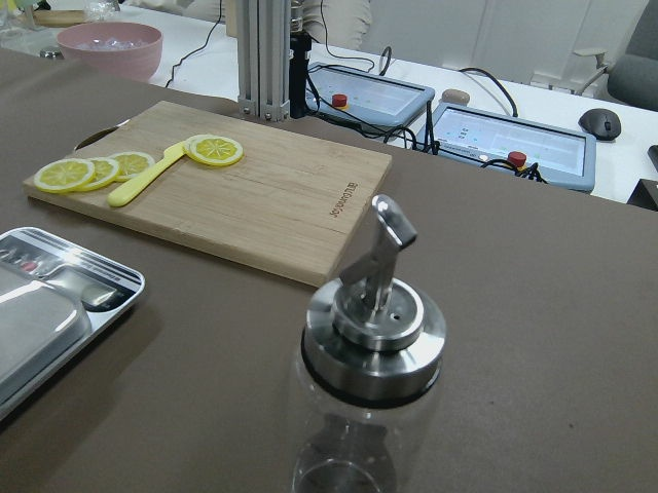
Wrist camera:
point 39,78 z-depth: 28.0 in
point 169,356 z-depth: 13.6 in
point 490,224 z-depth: 20.0 in
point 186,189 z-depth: 19.2 in
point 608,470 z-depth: 11.9 in
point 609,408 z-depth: 13.4 in
